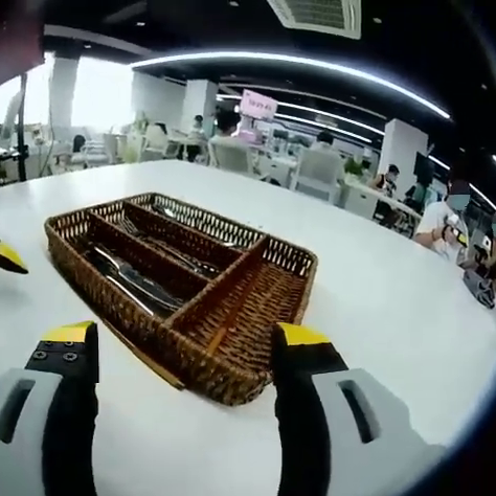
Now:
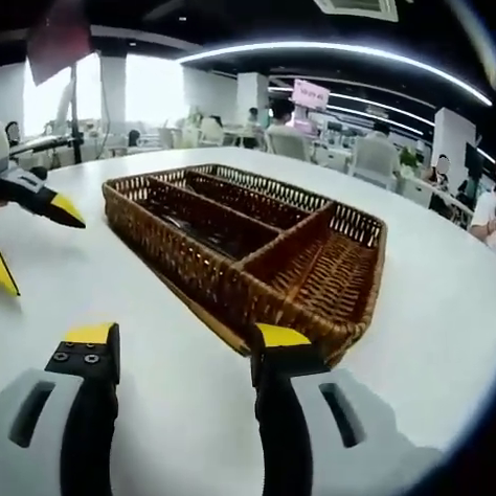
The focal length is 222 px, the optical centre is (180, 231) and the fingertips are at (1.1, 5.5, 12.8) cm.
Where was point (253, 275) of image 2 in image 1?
[180, 332]
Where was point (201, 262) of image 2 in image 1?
[137, 316]
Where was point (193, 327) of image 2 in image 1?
[135, 367]
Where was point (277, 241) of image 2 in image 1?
[205, 292]
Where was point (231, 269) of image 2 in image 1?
[162, 327]
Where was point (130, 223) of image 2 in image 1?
[72, 267]
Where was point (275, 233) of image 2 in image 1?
[204, 282]
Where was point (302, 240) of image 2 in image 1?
[232, 280]
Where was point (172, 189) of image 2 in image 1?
[110, 229]
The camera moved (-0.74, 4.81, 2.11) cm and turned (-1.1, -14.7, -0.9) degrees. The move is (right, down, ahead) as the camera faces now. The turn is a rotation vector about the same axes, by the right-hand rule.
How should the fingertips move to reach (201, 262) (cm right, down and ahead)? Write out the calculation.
Match in image 1: (137, 316)
Lens distortion: too large to triangulate
Depth by eye ≈ 16.7 cm
Right of the camera = (x - centre x) * depth / focal length = (201 - 180) * 16.7 / 222 = 1.6 cm
Down from the camera = (y - centre y) * depth / focal length = (262 - 231) * 16.7 / 222 = 2.3 cm
From the fingertips = (right, down, depth) - fingertips = (1.6, 2.3, 16.7) - (1.1, 5.5, 12.8) = (0.5, -3.2, 3.9) cm
Between the fingers? no
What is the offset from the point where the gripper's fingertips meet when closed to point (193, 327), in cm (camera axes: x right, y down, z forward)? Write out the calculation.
Match in image 1: (135, 367)
Lens distortion: too large to triangulate
Depth by eye ≈ 15.6 cm
Right of the camera ≈ 1.0 cm
Down from the camera ≈ 7.2 cm
From the fingertips = (right, down, depth) - fingertips = (1.0, 7.2, 15.6) - (1.1, 5.5, 12.8) = (-0.1, 1.7, 2.8) cm
Between the fingers? no
